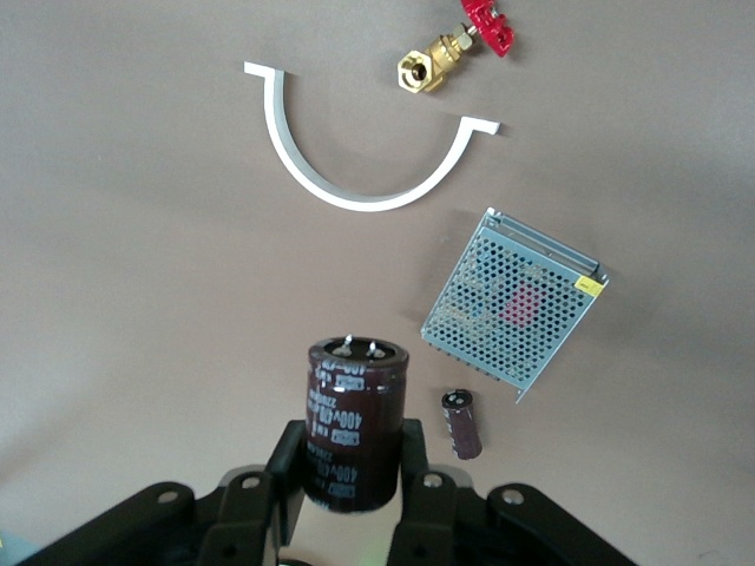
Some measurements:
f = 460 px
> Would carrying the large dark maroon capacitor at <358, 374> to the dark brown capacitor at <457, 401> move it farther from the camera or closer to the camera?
farther
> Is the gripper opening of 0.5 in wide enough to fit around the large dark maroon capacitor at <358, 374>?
no
